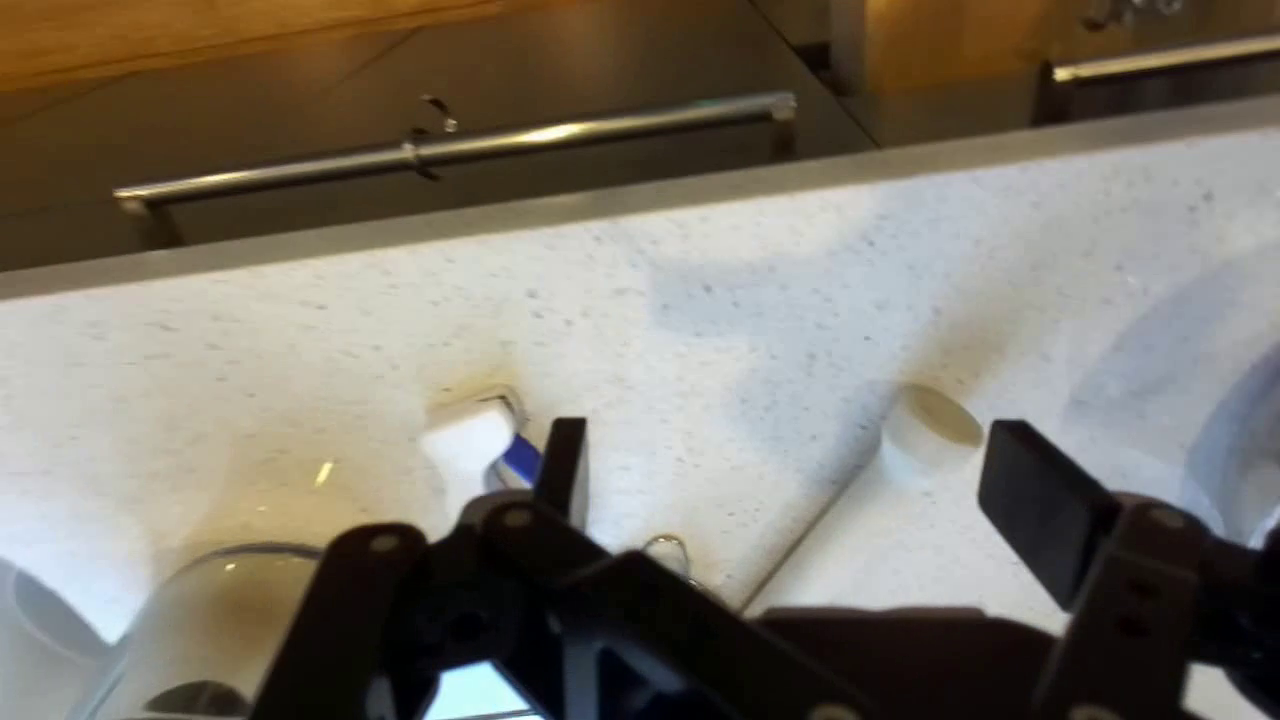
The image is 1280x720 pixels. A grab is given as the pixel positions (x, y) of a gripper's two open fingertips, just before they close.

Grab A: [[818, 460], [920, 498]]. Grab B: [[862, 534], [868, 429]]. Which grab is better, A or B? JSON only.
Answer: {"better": "A", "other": "finger_hits_object"}

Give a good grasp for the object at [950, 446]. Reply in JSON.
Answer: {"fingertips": [[804, 462], [922, 506]]}

